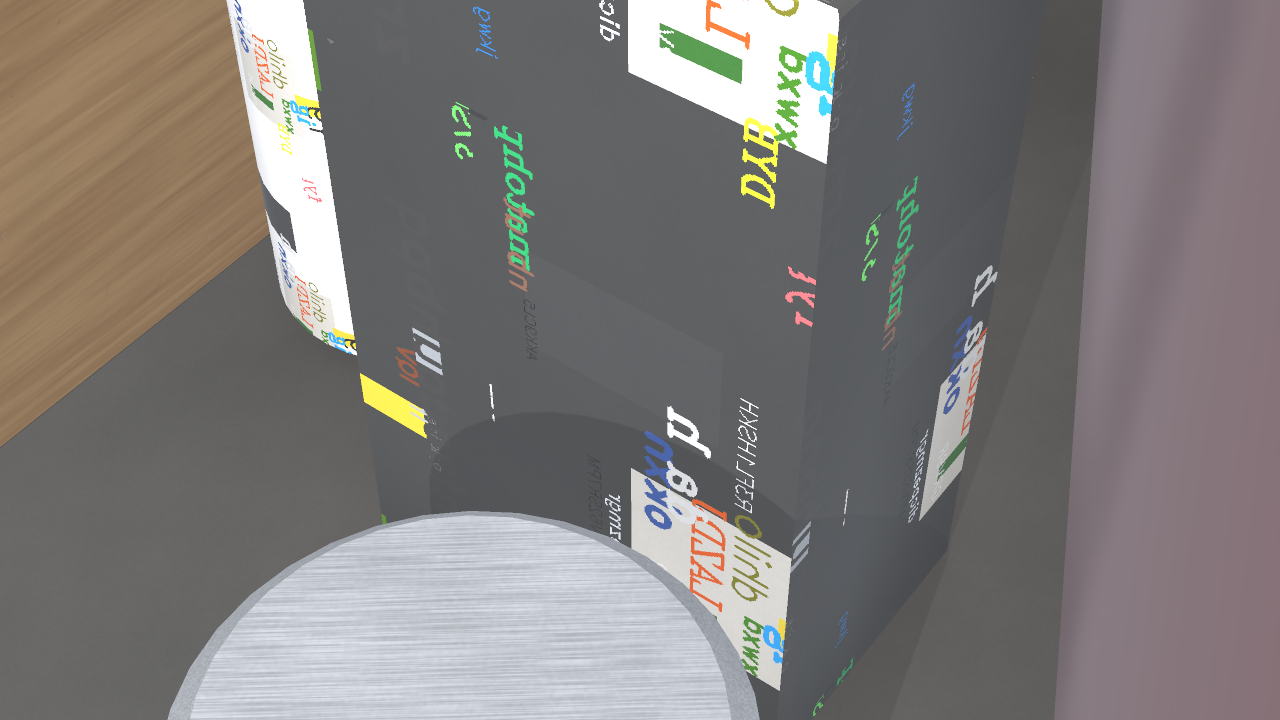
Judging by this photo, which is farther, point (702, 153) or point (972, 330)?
point (972, 330)

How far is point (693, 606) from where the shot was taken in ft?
0.83

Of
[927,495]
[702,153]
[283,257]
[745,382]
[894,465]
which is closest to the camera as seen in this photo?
[702,153]

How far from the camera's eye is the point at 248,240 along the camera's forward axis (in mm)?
1035

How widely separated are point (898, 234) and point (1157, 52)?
0.10 m

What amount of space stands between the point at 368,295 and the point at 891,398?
0.308ft

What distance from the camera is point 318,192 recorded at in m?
0.39

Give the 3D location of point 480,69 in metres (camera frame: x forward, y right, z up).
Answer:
(0.289, -0.023, 0.042)

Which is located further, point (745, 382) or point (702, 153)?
point (745, 382)

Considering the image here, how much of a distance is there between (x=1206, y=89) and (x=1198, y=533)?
0.08m

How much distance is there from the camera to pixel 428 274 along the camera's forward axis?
1.089ft

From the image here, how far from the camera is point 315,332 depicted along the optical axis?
42.9 centimetres

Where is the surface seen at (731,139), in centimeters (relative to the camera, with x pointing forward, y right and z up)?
(26.4, 1.2, 2.9)

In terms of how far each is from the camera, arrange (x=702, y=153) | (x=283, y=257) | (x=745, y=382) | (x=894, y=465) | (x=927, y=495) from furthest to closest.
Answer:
(x=283, y=257)
(x=927, y=495)
(x=894, y=465)
(x=745, y=382)
(x=702, y=153)

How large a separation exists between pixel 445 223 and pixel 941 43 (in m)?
0.09

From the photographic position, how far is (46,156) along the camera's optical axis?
88.5 cm

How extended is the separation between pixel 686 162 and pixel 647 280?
2.7 cm

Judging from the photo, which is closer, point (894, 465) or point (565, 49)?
point (565, 49)

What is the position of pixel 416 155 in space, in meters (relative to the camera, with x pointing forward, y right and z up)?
(0.313, -0.035, 0.032)

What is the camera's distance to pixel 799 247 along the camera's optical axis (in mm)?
269

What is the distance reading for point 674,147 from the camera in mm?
273

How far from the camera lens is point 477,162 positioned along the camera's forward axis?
0.30m
